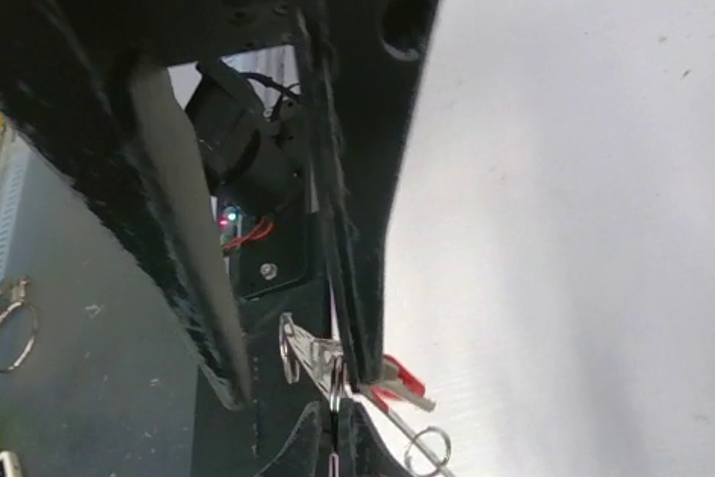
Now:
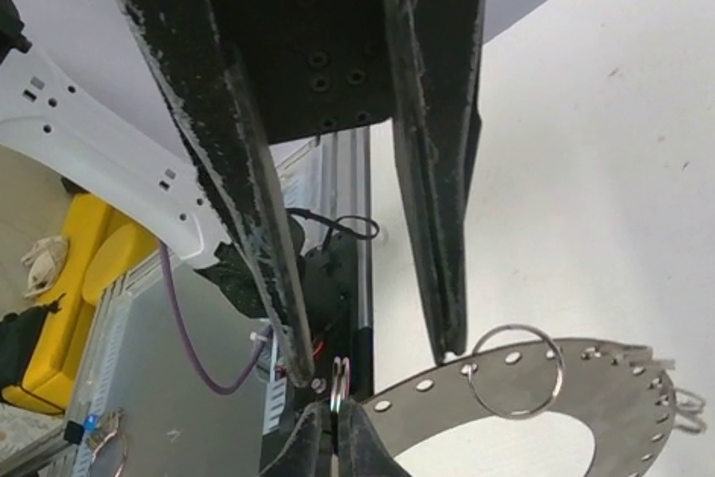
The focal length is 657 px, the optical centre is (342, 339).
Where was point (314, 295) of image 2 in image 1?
[264, 168]
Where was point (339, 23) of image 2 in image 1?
moved
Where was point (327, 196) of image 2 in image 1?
[273, 54]
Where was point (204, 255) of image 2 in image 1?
hidden
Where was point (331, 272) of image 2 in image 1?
[282, 144]
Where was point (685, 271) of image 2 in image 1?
[675, 190]
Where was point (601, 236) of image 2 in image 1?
[590, 141]
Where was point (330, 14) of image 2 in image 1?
moved
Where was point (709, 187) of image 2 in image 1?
[708, 102]
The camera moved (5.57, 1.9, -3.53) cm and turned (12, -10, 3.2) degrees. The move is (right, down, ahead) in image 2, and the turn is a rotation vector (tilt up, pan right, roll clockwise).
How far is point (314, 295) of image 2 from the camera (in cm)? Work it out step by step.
In image 1: (264, 168)
Lens distortion: small
Corrected for the turn = (264, 168) rotated by (-12, 10, -3.2) degrees = (375, 311)
Disparity in x = 375 - 314 = 61 px
Pixels from centre = 375 - 342 = 33 px
Depth = (focal length * move right - pixels from centre * move ahead) / disparity = (657 * 5.57 - 33 * (-3.53)) / 61 = (3659.49 - (-116.49)) / 61 = 3775.98 / 61 = 61.9 cm
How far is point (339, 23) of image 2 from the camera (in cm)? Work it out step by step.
In image 1: it moved, so can't triangulate
Depth ~ 15.9 cm
